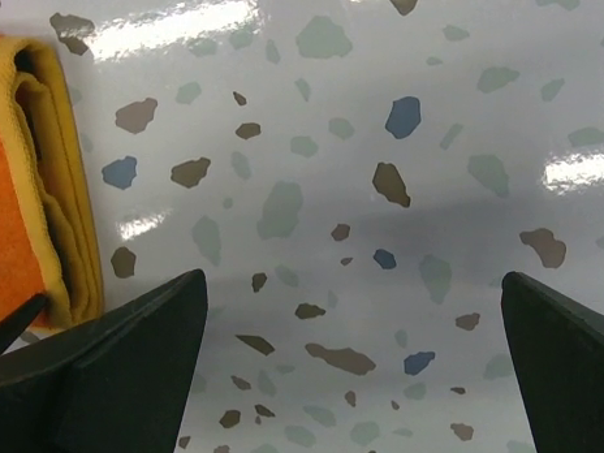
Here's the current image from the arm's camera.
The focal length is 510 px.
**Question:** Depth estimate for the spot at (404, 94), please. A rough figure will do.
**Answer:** 18 cm.

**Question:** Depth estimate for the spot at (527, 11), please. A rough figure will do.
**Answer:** 16 cm.

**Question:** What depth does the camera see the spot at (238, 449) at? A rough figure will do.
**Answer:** 26 cm.

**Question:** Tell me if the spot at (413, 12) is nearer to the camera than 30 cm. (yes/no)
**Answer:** Yes.

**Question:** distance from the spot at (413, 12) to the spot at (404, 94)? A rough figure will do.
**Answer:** 3 cm.

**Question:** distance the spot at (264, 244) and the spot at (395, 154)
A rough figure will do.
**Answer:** 7 cm.

